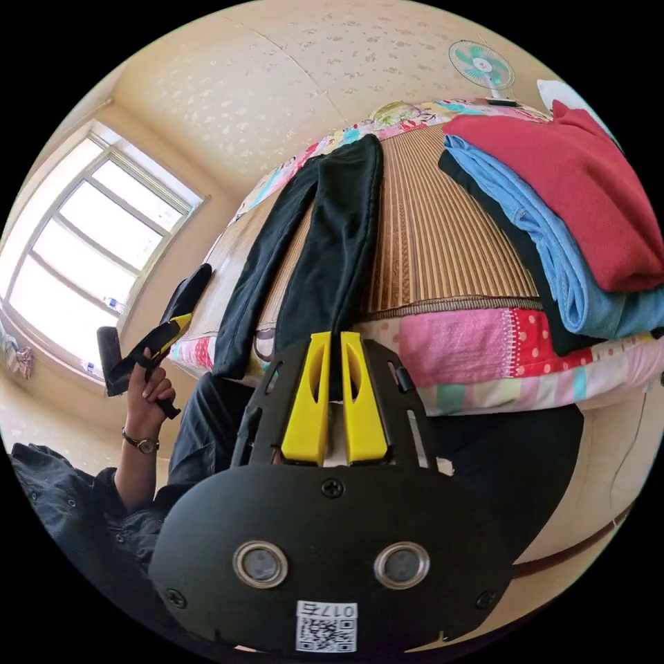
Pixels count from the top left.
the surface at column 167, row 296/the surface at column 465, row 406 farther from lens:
the surface at column 167, row 296
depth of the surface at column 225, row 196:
152.0 centimetres
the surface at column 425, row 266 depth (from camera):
20.6 centimetres
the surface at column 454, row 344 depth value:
16.5 centimetres
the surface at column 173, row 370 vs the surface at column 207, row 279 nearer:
the surface at column 207, row 279
